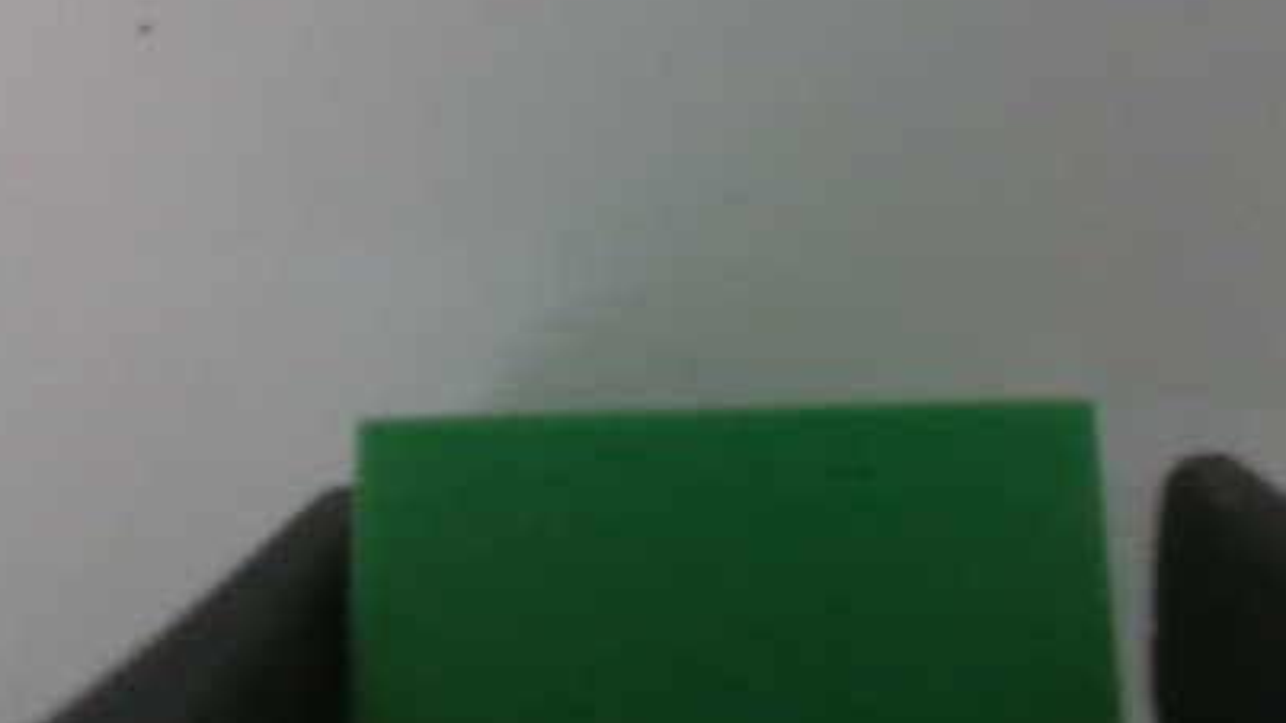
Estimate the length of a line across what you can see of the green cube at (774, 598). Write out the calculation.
Actual span ~ 5.5 cm
Opposite edges: (353, 598), (1108, 598)
Span in pixels = 1108 - 353 = 755 px
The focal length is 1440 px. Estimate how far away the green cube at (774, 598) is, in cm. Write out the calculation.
Distance = focal length * actual span / span in pixels = 1440 * 5.5 / 755 = 10.5 cm
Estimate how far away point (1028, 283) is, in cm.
16.6
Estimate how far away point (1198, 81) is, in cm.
17.3
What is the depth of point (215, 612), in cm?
9.4
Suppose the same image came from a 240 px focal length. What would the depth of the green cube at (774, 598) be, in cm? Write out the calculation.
Distance = focal length * actual span / span in pixels = 240 * 5.5 / 755 = 1.7 cm
